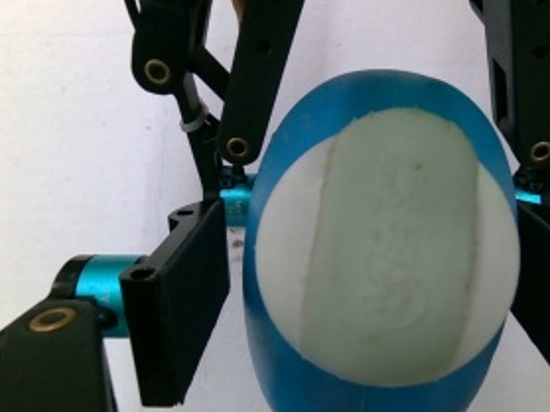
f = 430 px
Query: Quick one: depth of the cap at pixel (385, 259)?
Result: Approximately 55 millimetres.
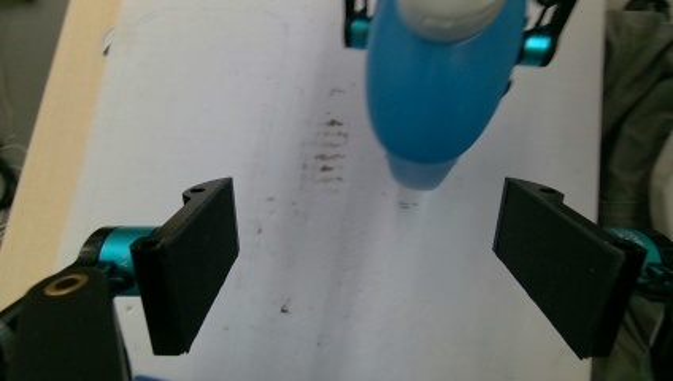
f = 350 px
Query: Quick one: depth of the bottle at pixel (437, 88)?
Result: Approximately 114 millimetres.
